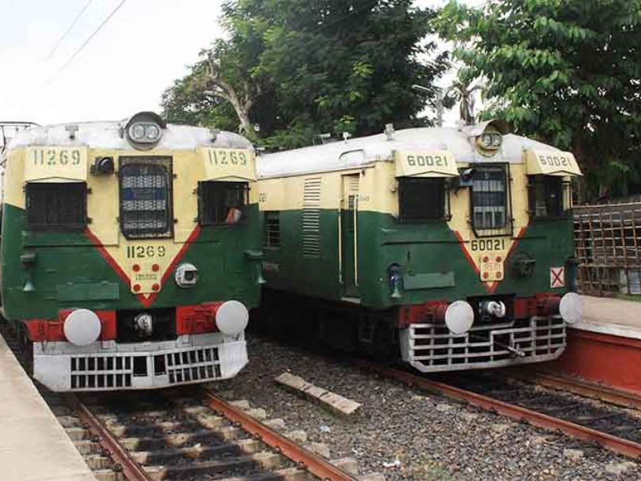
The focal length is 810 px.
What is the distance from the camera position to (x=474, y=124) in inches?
383

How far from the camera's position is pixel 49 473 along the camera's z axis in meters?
5.24

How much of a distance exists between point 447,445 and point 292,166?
540 cm

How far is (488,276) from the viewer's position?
9495mm

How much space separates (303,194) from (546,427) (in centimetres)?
469

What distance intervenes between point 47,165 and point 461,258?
4.62 m

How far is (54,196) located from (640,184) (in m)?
11.7

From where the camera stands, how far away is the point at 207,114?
1288 inches

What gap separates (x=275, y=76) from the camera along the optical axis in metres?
20.6

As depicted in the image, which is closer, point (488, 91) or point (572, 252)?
point (572, 252)

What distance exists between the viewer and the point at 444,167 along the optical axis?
353 inches

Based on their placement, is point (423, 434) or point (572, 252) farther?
point (572, 252)

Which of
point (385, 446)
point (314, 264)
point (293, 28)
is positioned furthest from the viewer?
point (293, 28)

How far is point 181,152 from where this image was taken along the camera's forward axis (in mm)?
8375

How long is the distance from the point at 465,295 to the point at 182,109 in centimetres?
2922

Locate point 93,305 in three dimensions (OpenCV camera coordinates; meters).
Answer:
(-2.25, 0.65, 7.99)

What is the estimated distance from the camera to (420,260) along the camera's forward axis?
9.16 meters

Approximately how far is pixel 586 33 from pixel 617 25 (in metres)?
0.59

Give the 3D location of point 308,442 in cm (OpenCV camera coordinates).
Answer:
(-10, 175, 703)

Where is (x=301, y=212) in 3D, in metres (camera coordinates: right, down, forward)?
(-0.26, -0.39, 11.03)

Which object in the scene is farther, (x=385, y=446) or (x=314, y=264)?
(x=314, y=264)

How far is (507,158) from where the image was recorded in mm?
9632

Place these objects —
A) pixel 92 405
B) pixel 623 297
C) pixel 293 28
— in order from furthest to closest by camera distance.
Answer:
pixel 293 28, pixel 623 297, pixel 92 405
